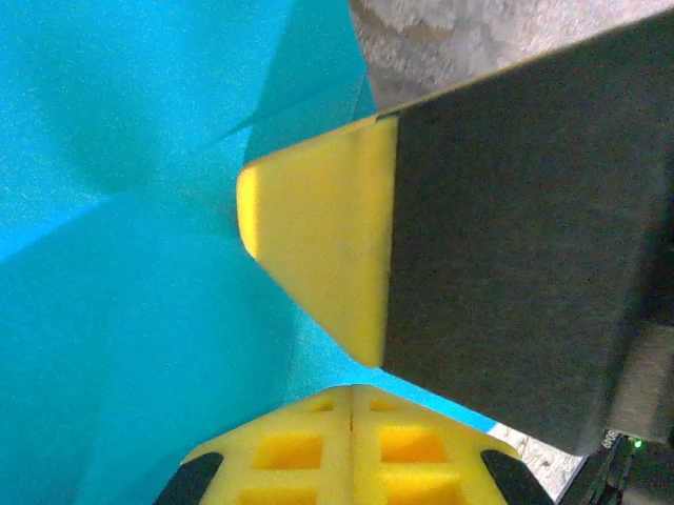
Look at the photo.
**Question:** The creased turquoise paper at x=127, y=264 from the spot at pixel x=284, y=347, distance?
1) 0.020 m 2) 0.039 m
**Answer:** 2) 0.039 m

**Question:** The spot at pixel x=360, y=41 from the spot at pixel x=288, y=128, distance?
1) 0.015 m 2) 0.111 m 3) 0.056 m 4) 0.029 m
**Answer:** 4) 0.029 m

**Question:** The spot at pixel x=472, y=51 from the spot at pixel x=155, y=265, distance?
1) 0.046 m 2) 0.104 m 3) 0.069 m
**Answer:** 2) 0.104 m

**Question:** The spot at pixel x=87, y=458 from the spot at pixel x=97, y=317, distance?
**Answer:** 0.027 m.

